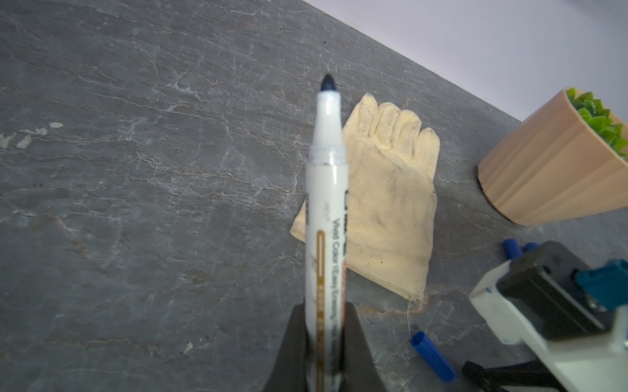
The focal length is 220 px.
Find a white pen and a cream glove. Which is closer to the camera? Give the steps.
White pen: at (328, 168), depth ≈ 6.0 cm
Cream glove: at (391, 153), depth ≈ 27.8 cm
Comparison: 6.0 < 27.8
Closer to the camera: white pen
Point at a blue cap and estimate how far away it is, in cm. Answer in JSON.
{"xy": [422, 342], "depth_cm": 17.9}
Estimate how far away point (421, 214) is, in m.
0.240
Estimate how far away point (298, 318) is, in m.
0.073
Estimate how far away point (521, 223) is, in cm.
29.7
